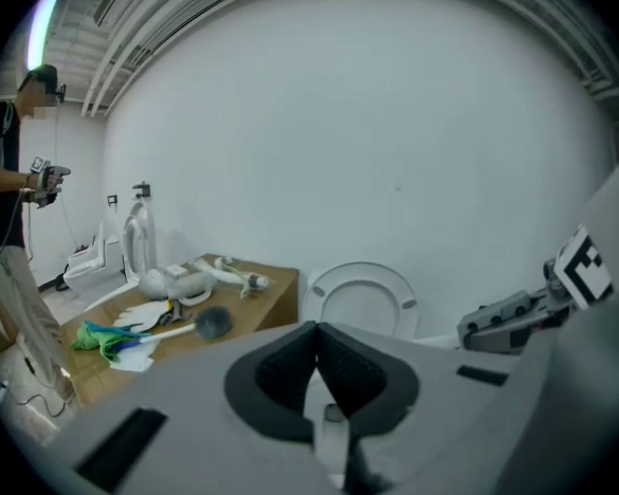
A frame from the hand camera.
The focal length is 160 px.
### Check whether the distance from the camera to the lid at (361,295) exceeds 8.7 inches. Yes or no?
yes

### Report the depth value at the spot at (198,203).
approximately 31.7 inches

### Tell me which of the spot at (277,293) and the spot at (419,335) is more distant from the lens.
the spot at (419,335)

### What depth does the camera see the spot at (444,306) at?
approximately 22.9 inches

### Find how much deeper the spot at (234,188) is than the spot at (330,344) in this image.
approximately 24.6 inches

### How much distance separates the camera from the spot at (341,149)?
approximately 21.4 inches

